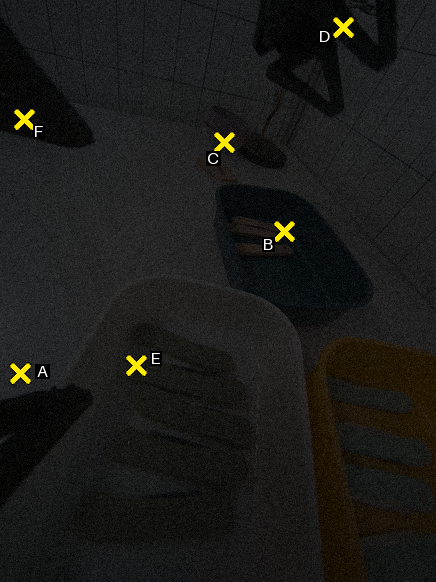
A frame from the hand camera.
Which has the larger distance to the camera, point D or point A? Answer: Between point D and point A, the greater distance from the camera belongs to point A.
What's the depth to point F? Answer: The depth of point F is 0.075 m.
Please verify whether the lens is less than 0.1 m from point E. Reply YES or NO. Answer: NO
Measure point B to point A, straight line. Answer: The Euclidean distance from point B to point A measures 0.393 m.
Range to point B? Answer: Along the camera's viewing axis, point B is 0.437 m out.
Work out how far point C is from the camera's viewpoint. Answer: Looking through the camera, point C is about 0.592 m away.
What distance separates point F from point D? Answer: The segment joining point F and point D has a length of 0.201 m.
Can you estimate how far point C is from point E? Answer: The direct distance between point E and point C works out to 0.582 m.
